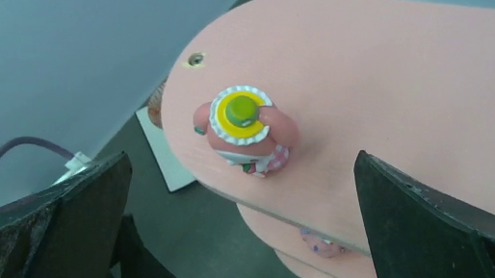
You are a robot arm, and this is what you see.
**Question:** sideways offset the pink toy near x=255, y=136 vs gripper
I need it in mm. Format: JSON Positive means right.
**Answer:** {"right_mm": 6}

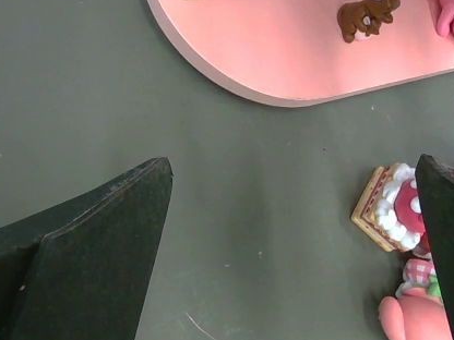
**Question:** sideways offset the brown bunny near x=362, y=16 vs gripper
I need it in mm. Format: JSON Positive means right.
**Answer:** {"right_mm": 46}

